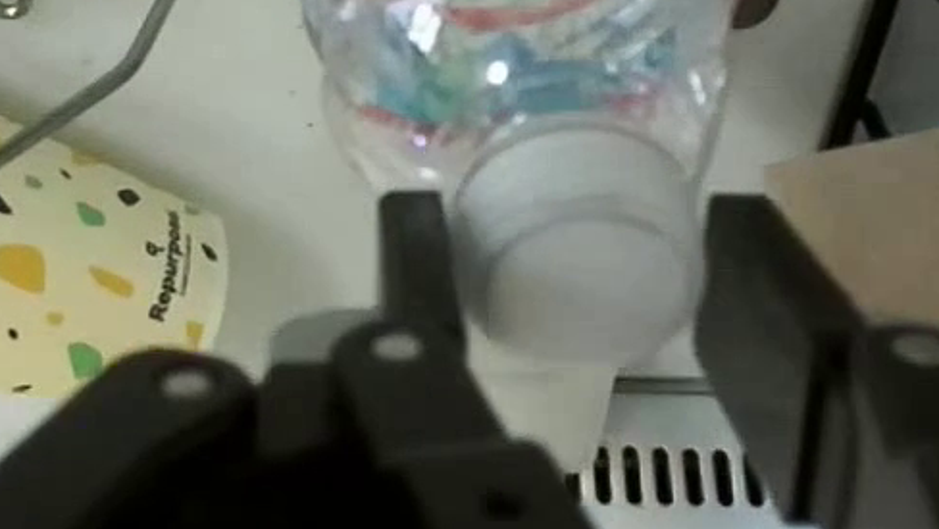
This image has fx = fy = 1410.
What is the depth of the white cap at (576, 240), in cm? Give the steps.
Real span ≈ 2.8 cm
Opposite edges: (576, 124), (576, 360)
Apparent span = 360 - 124 = 236 px
Depth = focal length × real span / apparent span = 1410 × 2.8 / 236 = 16.7 cm
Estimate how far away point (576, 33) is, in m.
0.184
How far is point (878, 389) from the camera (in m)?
0.120
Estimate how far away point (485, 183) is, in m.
0.171
